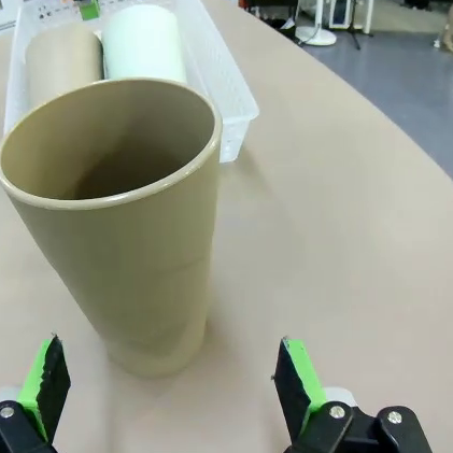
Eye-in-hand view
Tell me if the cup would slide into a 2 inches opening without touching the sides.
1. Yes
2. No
2.
